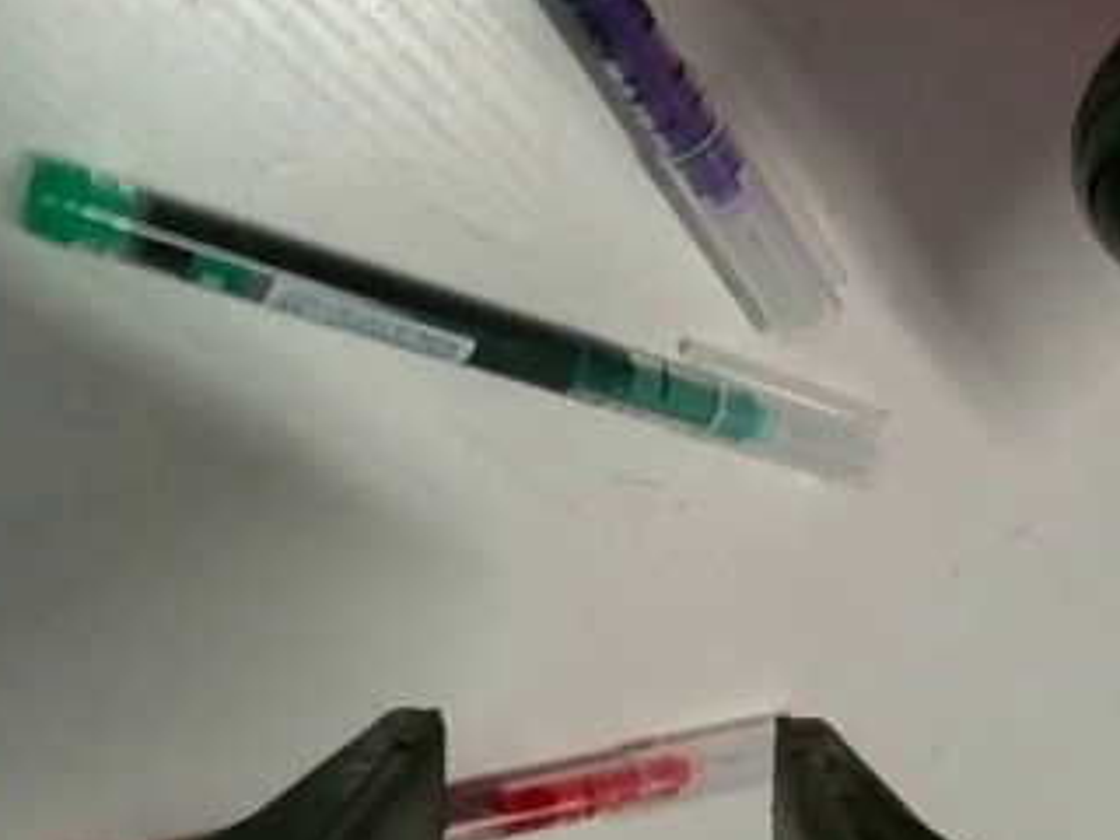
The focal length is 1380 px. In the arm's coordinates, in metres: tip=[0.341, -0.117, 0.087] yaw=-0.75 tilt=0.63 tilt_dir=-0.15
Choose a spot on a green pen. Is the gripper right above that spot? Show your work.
Green pen: pixel (453, 327)
Spot straight below the gripper: (362, 480)
Gap right in the picture ≈ 0.013 m
Gap up in the picture ≈ 0.024 m
Picture right, in the arm's axes = (cos(yaw), sin(yaw)) = (cos(-0.75), sin(-0.75)) = (0.732, -0.682)
Picture up, in the arm's axes = (-sin(yaw), cos(yaw)) = (0.682, 0.732)
Move = gap right · picture right + gap up · picture up = 0.013 · (0.732, -0.682) + 0.024 · (0.682, 0.732) = (0.026, 0.009) m
Target = tip + move = (0.341, -0.117) + (0.026, 0.009) = (0.367, -0.108) m
Distance to move = √(0.026² + 0.009²) = 0.028 m
Lined up (within 0.02 m)? 0.028 ≥ 0.02, so no
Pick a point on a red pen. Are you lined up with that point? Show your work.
Red pen: pixel (589, 778)
Spot straight below the gripper: (362, 480)
Gap right in the picture ≈ 0.033 m
Gap up in the picture ≈ -0.068 m
Picture right, in the arm's axes = (cos(yaw), sin(yaw)) = (cos(-0.75), sin(-0.75)) = (0.732, -0.682)
Picture up, in the arm's axes = (-sin(yaw), cos(yaw)) = (0.682, 0.732)
Move = gap right · picture right + gap up · picture up = 0.033 · (0.732, -0.682) + (-0.068) · (0.682, 0.732) = (-0.022, -0.072) m
Target = tip + move = (0.341, -0.117) + (-0.022, -0.072) = (0.319, -0.189) m
Distance to move = √((-0.022)² + (-0.072)²) = 0.075 m
Lined up (within 0.02 m)? 0.075 ≥ 0.02, so no
